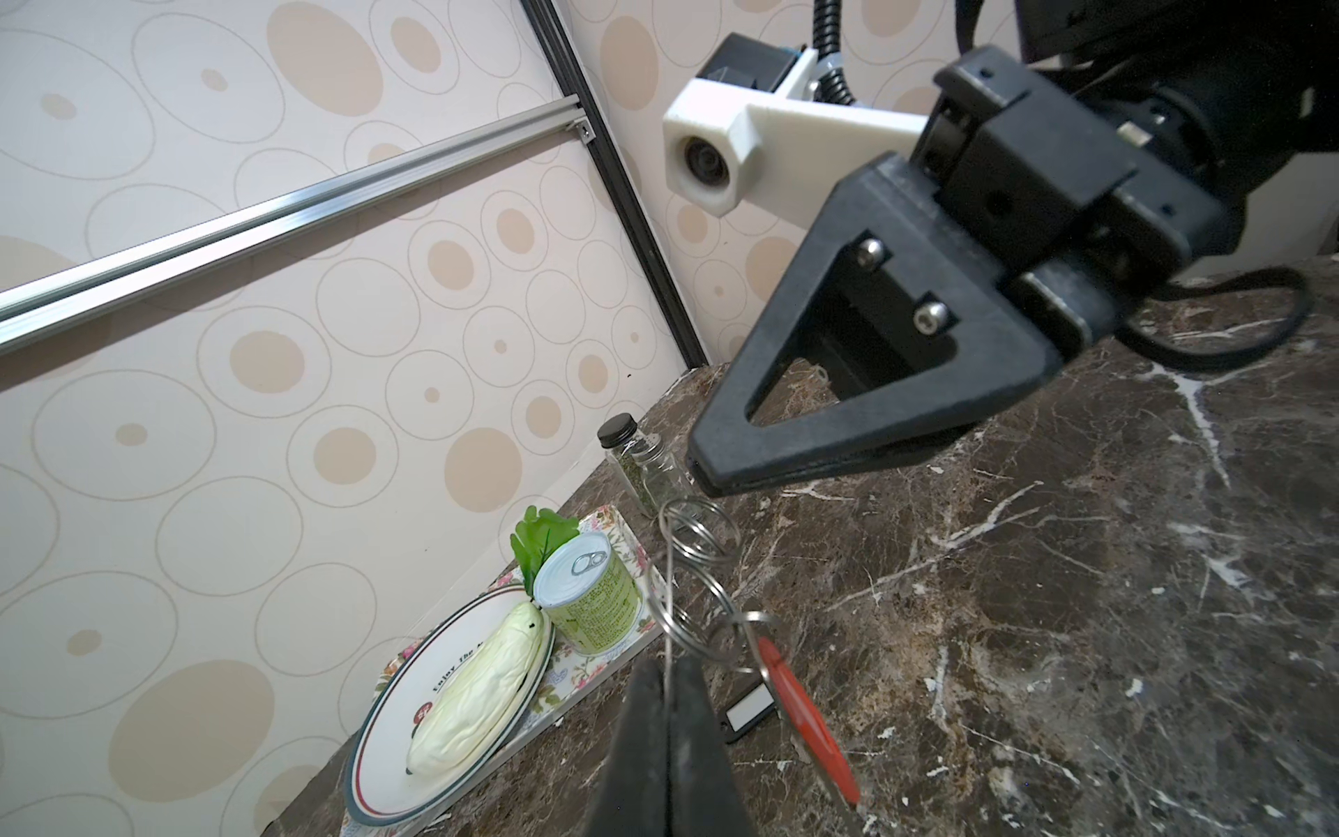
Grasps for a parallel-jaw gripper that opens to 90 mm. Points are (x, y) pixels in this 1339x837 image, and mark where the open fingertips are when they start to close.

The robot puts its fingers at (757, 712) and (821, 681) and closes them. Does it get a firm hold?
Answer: Yes

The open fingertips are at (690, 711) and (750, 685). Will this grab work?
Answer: No

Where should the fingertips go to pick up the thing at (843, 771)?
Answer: [[764, 730], [824, 681]]

